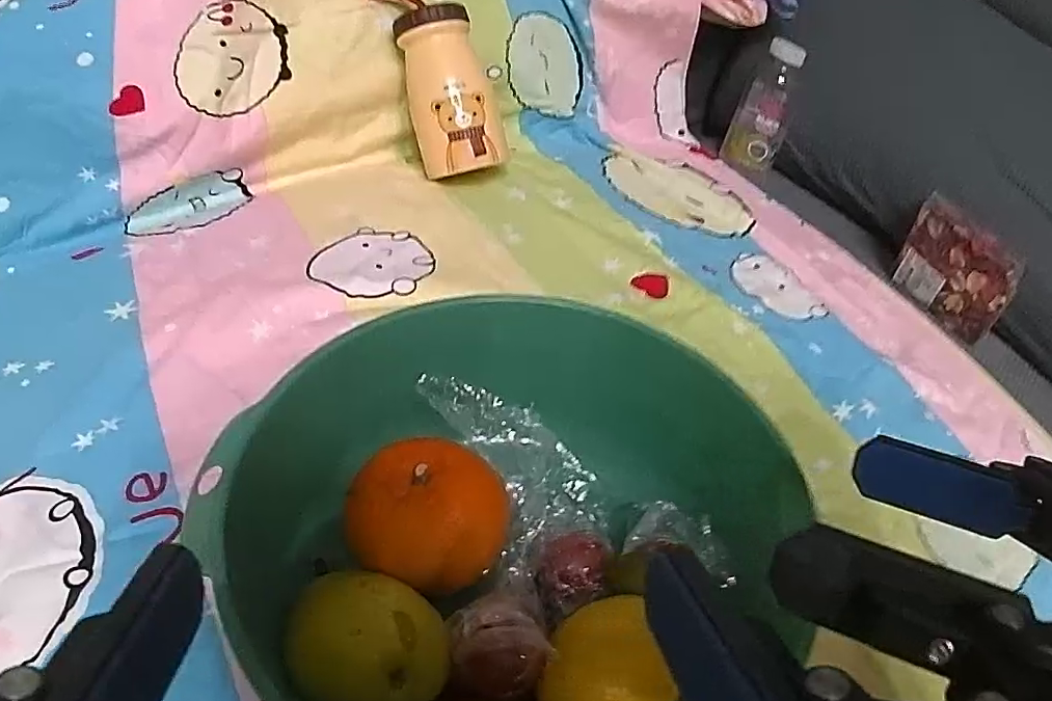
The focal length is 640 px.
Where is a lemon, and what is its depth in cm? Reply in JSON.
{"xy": [609, 670], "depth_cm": 18.5}
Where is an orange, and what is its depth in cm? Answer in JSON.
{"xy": [427, 511], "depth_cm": 22.9}
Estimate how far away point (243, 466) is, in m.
0.209
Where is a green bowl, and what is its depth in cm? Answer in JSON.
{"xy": [326, 421], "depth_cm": 24.7}
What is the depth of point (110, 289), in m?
0.384
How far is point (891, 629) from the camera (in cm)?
8.3
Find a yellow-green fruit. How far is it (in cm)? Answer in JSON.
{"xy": [368, 646], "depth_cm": 18.6}
